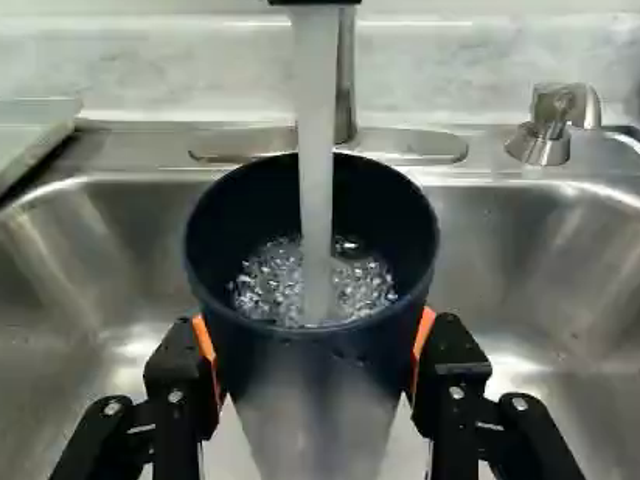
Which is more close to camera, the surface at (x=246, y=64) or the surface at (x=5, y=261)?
The surface at (x=5, y=261).

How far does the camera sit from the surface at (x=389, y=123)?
About 0.393 meters.

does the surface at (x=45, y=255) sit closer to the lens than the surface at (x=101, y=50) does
Yes.

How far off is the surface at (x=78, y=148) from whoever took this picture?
About 0.357 meters.

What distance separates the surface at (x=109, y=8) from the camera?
About 0.371 meters.

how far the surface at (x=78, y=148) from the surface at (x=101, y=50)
About 0.108 meters.

